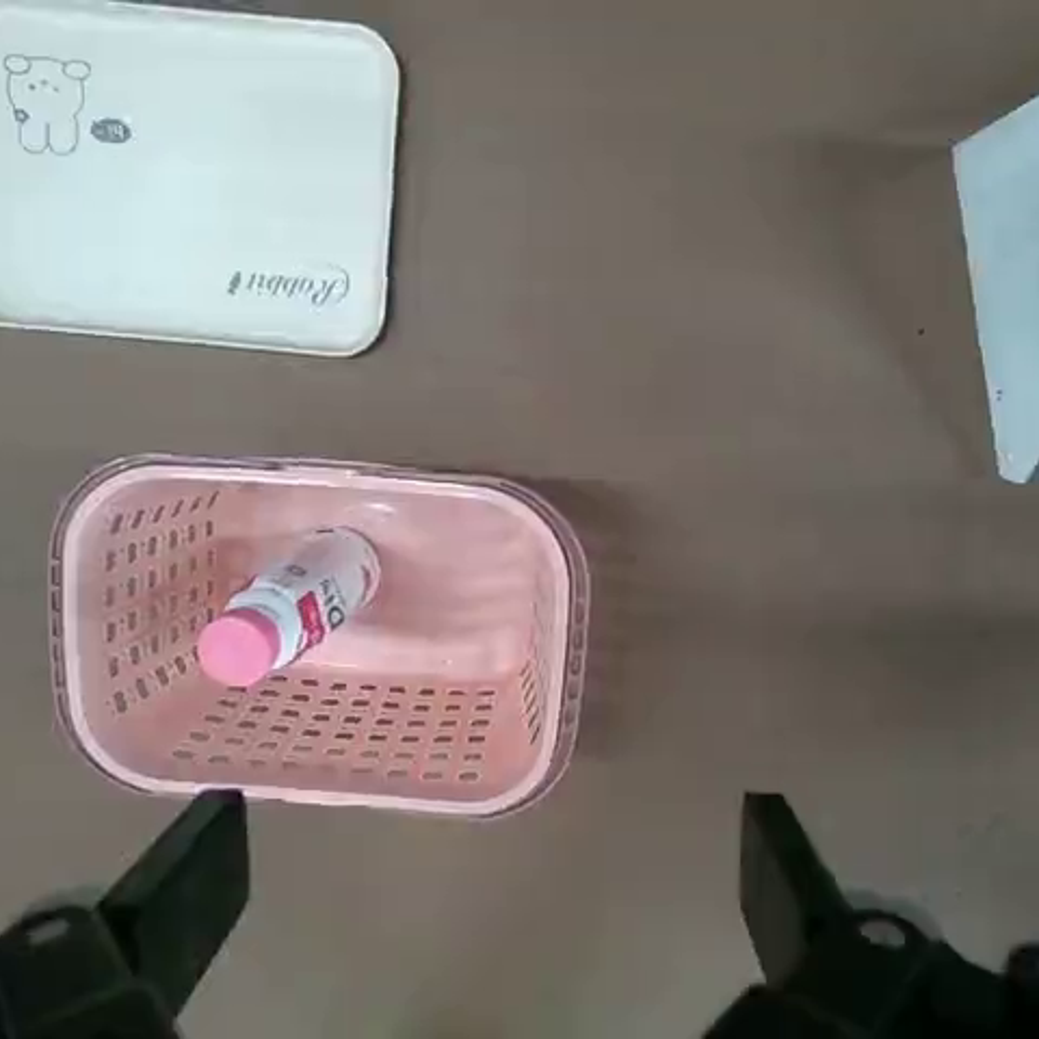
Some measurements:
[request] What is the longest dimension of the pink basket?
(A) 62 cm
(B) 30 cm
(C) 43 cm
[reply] B
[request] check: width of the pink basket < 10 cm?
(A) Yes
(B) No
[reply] B
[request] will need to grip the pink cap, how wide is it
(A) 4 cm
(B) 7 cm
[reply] A
